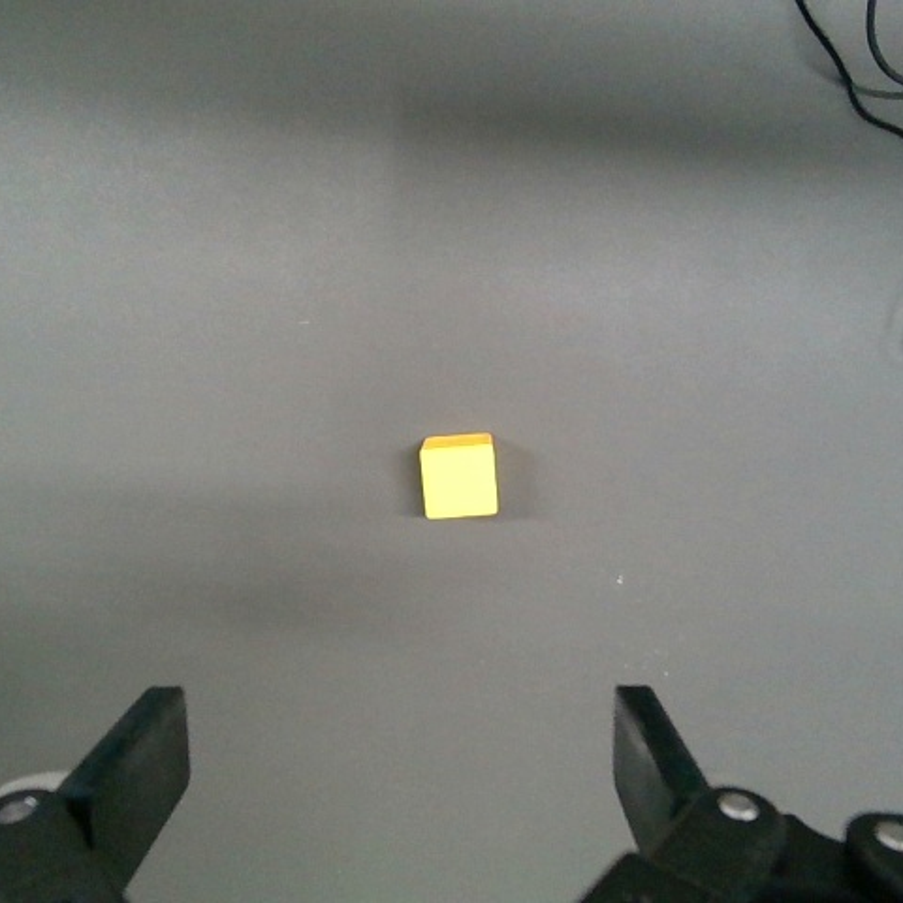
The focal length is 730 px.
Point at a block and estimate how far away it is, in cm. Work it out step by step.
Location: (456, 461)
Edge pixels: (421, 479), (494, 473)
Size in the image = sqrt((494 - 421)^2 + (479 - 473)^2) = 73 px
Real size: about 5.0 cm
Depth = focal length * real size / size in the image = 730 * 5.0 / 73 = 50.0 cm
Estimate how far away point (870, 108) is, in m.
0.50
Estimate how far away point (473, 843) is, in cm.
60.7
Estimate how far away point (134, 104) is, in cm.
51.3
